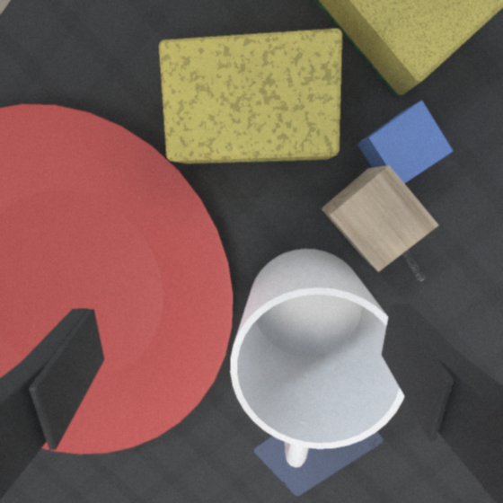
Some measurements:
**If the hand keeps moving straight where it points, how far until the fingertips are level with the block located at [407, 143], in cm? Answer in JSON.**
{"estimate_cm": 9.1}

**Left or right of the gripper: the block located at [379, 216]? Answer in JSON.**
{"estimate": "right"}

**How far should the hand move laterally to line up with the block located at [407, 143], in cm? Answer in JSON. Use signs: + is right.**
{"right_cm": 9.0}

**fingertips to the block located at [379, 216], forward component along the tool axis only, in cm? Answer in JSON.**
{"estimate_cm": 7.2}

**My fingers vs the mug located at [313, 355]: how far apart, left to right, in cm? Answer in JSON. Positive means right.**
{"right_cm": 4.9}

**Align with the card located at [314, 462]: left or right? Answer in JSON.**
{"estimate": "right"}

